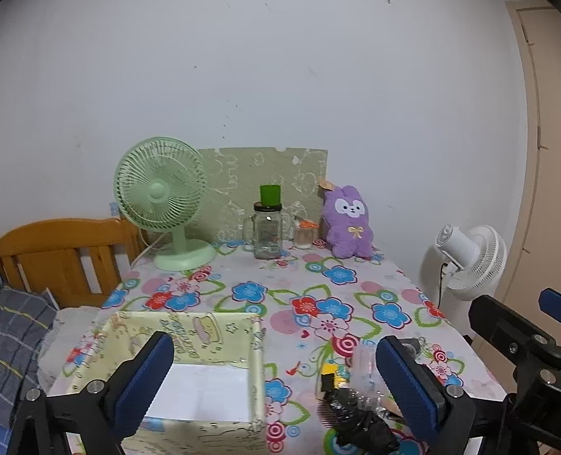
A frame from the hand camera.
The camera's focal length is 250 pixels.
- measured depth of pixel (x=406, y=381) (cm): 7
- farther from viewpoint pixel (x=346, y=411) vs pixel (x=441, y=124): pixel (x=441, y=124)
- camera-to-pixel (x=372, y=226) distance (cm): 83
- pixel (x=262, y=151) depth (from camera) (cm): 71
- pixel (x=194, y=439) depth from viewpoint (cm): 15
- camera range to pixel (x=480, y=176) (cm): 81
